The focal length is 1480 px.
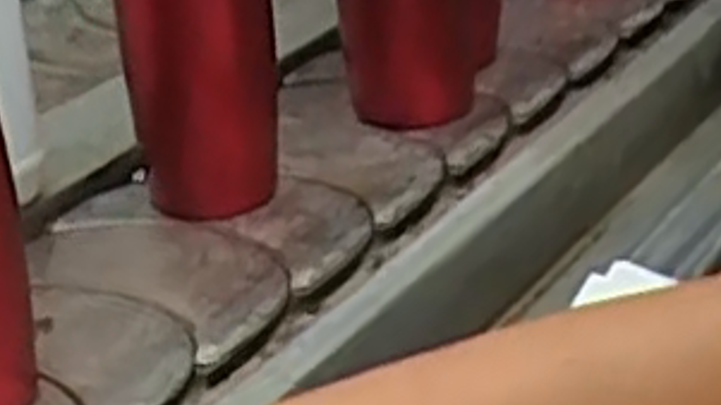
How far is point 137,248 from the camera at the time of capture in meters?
0.81

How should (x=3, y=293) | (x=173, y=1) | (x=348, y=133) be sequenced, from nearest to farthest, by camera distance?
(x=3, y=293) < (x=173, y=1) < (x=348, y=133)

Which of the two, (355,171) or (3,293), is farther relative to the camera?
(355,171)

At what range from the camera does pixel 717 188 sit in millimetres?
866

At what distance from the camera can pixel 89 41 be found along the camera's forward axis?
46.67 inches

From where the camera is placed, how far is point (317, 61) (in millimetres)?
1003

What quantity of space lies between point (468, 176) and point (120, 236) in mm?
197

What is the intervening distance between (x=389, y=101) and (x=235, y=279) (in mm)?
252

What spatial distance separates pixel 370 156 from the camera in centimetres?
88.6

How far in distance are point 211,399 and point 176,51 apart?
0.23 m

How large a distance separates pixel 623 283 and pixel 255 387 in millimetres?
185

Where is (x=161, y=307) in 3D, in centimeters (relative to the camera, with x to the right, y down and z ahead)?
(-9.9, 5.3, 73.6)

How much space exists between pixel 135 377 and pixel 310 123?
0.30 m

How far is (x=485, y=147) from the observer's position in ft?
2.83

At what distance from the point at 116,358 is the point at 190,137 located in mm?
179

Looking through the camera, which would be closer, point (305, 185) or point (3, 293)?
point (3, 293)

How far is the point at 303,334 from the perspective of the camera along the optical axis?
2.278ft

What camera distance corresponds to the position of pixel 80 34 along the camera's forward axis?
3.937ft

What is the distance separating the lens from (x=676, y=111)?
3.200 feet

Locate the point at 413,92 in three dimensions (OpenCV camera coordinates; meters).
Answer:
(0.033, -0.071, 0.973)

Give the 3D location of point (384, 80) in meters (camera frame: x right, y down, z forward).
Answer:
(0.015, -0.077, 0.948)

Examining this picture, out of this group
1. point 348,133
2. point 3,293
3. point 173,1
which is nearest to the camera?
point 3,293

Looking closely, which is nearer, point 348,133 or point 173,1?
point 173,1
